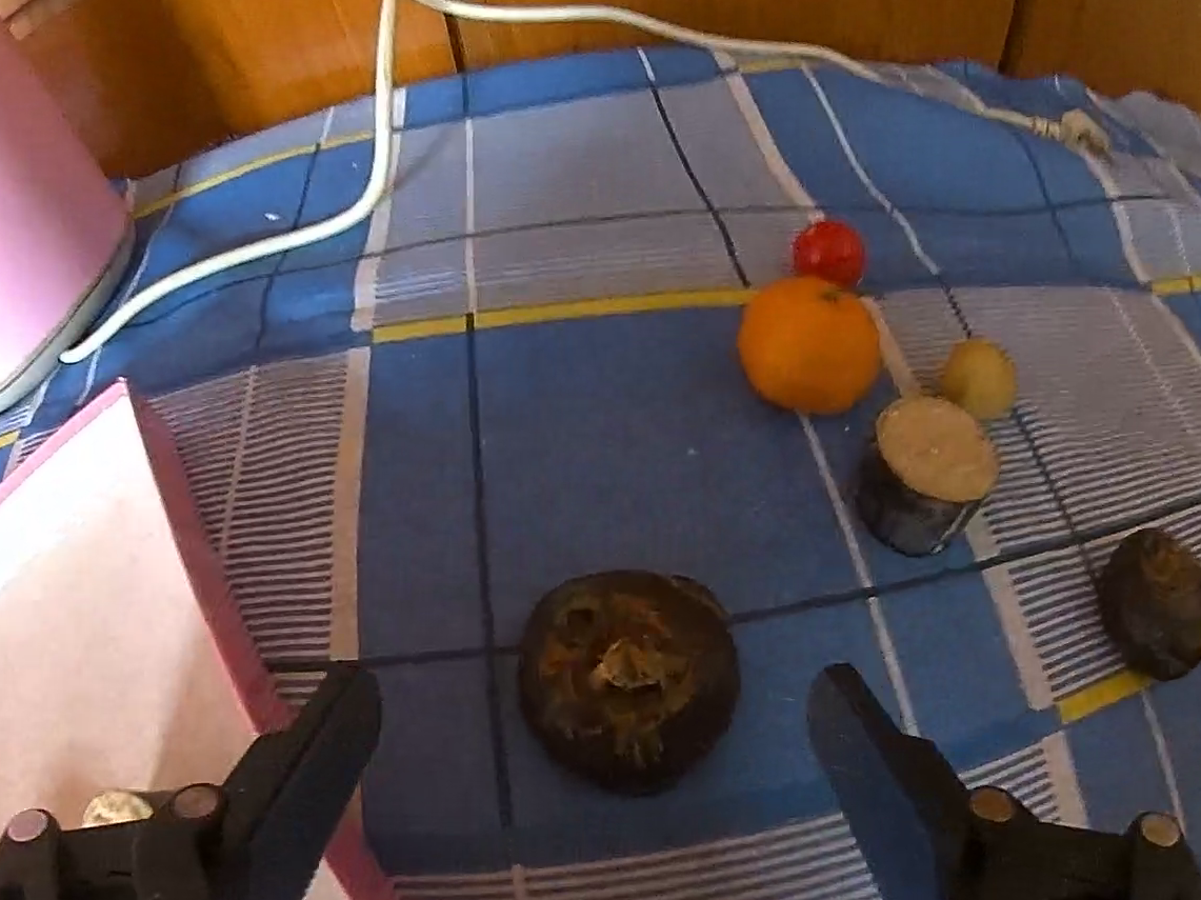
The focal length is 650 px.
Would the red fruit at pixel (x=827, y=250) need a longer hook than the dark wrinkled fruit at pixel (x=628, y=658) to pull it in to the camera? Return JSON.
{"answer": "yes"}
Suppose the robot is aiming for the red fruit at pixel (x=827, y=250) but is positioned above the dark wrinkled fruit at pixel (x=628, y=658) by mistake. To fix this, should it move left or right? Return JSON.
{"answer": "right"}
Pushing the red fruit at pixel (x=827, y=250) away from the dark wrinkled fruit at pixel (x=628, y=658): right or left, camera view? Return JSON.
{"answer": "right"}
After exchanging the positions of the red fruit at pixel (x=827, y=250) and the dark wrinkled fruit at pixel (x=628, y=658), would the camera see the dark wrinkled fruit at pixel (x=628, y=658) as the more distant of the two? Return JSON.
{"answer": "yes"}
